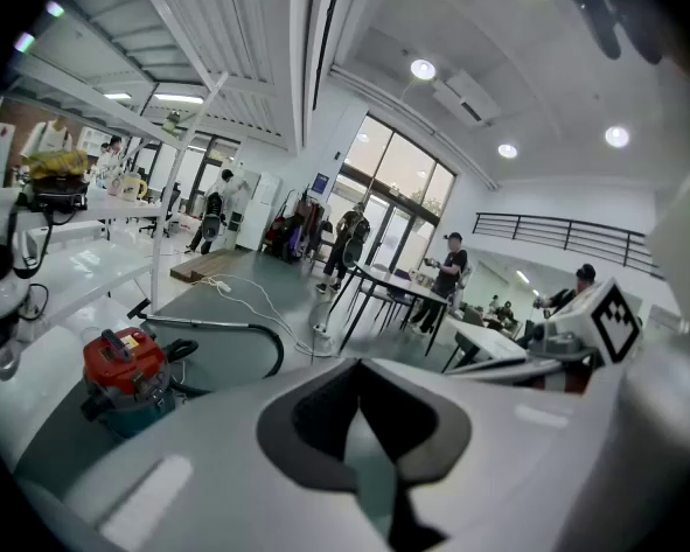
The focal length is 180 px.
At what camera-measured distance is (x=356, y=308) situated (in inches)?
108.53

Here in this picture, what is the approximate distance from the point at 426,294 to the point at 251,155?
4.696 m

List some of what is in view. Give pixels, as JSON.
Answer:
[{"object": "vacuum", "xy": [126, 370]}]

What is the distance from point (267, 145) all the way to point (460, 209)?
618.4 centimetres

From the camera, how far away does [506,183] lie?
14.150 feet

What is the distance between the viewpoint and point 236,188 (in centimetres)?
326.4

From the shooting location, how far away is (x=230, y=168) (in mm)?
3104

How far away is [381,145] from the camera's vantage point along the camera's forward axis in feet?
14.188

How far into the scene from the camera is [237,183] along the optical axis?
3.242m

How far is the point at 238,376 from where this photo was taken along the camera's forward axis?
89.7 cm

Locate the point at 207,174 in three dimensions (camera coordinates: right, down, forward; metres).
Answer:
(-3.662, -2.637, 3.571)

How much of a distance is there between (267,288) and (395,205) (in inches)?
171.78

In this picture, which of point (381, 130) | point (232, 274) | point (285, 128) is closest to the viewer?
point (232, 274)

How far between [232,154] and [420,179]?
548.9cm

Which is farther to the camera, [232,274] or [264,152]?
[264,152]

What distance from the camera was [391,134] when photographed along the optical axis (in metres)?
4.280

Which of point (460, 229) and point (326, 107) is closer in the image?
point (326, 107)

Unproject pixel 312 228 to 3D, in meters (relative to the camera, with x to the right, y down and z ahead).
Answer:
(-0.775, -1.127, 4.021)
